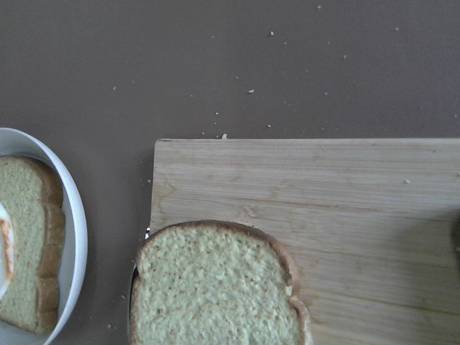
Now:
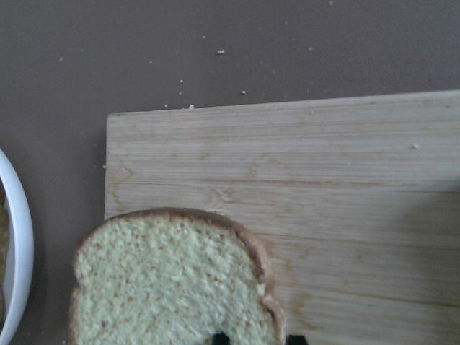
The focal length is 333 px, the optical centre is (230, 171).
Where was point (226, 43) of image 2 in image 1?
[255, 84]
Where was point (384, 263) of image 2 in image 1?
[378, 274]
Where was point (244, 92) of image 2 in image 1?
[269, 125]
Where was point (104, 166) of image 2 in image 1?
[149, 181]
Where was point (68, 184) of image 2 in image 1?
[117, 193]
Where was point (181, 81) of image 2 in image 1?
[216, 113]
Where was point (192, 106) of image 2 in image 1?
[225, 135]
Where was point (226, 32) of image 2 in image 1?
[256, 75]
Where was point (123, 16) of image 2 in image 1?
[169, 55]
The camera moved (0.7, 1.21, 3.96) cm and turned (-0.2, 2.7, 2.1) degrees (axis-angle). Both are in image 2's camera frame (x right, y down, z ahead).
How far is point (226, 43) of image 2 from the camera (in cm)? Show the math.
In image 1: (255, 84)
Lens distortion: small
Without the rotation = (255, 84) rotated by (0.2, -2.7, -2.1) degrees = (236, 82)
Disparity in y = 82 - 43 = 39 px
Pixels from centre = 82 - 171 = -89 px
Depth = (focal length * move down - pixels from centre * move ahead) / disparity = (333 * 1.21 - (-89) * 3.96) / 39 = (402.93 - (-352.44)) / 39 = 755.37 / 39 = 19.4 cm
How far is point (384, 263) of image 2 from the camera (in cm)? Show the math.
In image 1: (378, 274)
Lens distortion: small
Without the rotation = (378, 274) rotated by (0.2, -2.7, -2.1) degrees = (363, 266)
Disparity in x = 363 - 384 = -21 px
Pixels from centre = 363 - 230 = 133 px
Depth = (focal length * move right - pixels from centre * move ahead) / disparity = (333 * 0.7 - 133 * 3.96) / (-21) = (233.1 - 526.68) / (-21) = -293.58 / (-21) = 14.0 cm
